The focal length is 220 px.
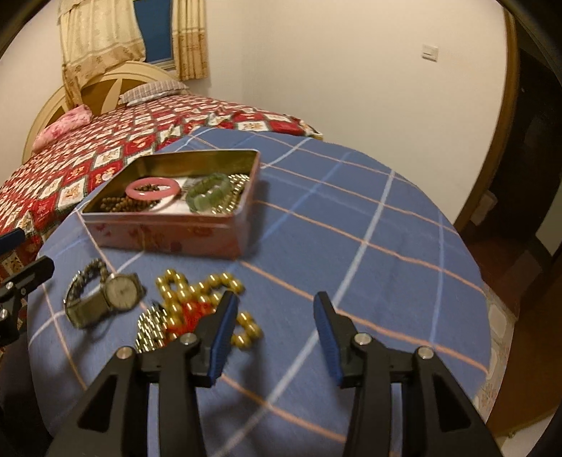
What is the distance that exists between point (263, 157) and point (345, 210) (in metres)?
0.19

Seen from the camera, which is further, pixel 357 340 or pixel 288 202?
pixel 288 202

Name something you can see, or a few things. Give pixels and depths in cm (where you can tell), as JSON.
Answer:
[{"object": "tin", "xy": [179, 233], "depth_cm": 18.3}, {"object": "round table", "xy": [386, 220], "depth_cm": 25.4}, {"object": "gold beads", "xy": [204, 284], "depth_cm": 16.8}, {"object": "dark doorway", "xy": [537, 140]}, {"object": "wristwatch", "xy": [119, 291], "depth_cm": 14.3}]

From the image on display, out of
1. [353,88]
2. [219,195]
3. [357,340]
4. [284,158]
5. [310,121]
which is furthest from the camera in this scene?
[310,121]

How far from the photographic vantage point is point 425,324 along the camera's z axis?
14.5cm

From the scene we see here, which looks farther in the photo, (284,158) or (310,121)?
(310,121)

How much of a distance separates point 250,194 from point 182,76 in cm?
230.7

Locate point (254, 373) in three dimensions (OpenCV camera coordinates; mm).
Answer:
(-17, 96, 123)

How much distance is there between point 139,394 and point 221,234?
0.14 meters

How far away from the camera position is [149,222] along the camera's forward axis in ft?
0.58

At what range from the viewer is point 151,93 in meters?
1.38

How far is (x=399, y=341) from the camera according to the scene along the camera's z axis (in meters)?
0.14

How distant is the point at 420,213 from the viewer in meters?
0.27

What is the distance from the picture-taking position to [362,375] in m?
0.06

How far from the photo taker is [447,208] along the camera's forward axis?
1020 millimetres

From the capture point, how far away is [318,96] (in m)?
1.46

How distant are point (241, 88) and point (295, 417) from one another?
2.80 m

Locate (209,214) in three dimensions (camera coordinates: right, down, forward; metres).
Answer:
(-0.058, -0.012, 0.172)
